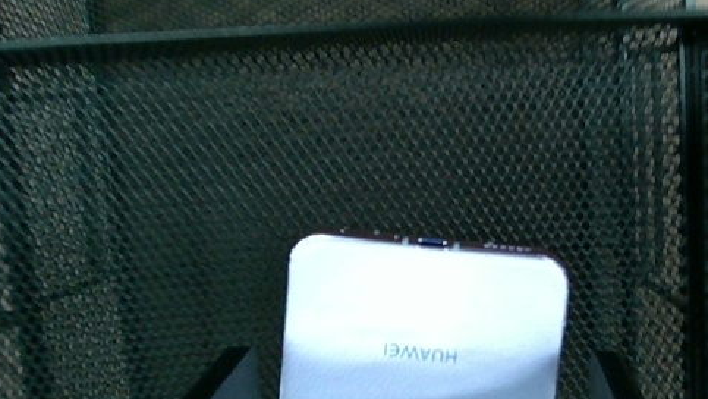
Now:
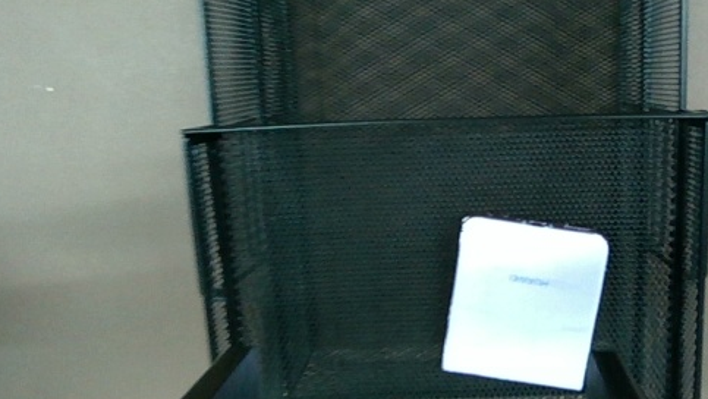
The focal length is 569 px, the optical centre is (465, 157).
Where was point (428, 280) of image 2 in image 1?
hidden
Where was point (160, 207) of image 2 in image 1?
out of view
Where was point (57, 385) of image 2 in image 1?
out of view
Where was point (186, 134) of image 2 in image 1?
out of view
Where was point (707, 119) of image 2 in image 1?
out of view
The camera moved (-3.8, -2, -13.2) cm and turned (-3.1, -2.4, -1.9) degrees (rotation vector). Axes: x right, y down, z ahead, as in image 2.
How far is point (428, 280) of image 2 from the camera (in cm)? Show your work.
Match in image 1: hidden, so can't triangulate
Estimated depth ≈ 42.5 cm
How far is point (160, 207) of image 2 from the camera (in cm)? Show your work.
Match in image 1: out of view, so can't triangulate
Estimated depth ≈ 42.2 cm
